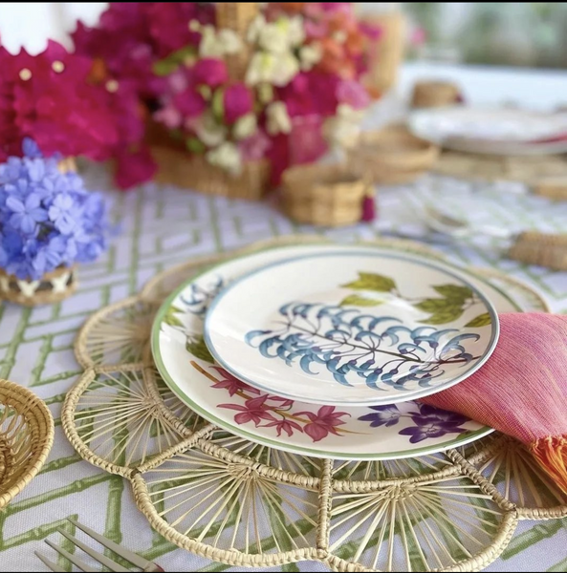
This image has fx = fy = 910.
> Tell me the actual length of the floral patterned plate seen at 287,413. [inches] Roughly is fine.
roughly 10 inches
> For the woven basket seen at 210,175 and the floral patterned plate seen at 287,413, which is farther from the camera?
the woven basket
> Sanity check: how long is the woven straw placemat seen at 287,485 really? [inches] Roughly is fine.
roughly 14 inches
